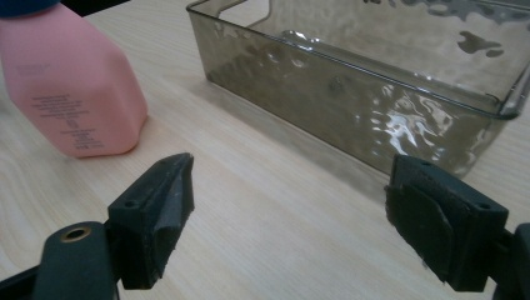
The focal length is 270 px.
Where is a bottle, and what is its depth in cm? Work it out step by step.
Location: (68, 94)
Opposite edges: (29, 118), (108, 39)
Apparent size = √((108 − 29)² + (118 − 39)²) = 112 px
Physical size ≈ 8.0 cm
Distance = focal length × physical size ÷ apparent size = 270 × 8.0 ÷ 112 = 19.3 cm
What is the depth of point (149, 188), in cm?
7.2
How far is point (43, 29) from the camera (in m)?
0.165
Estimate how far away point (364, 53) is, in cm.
31.6
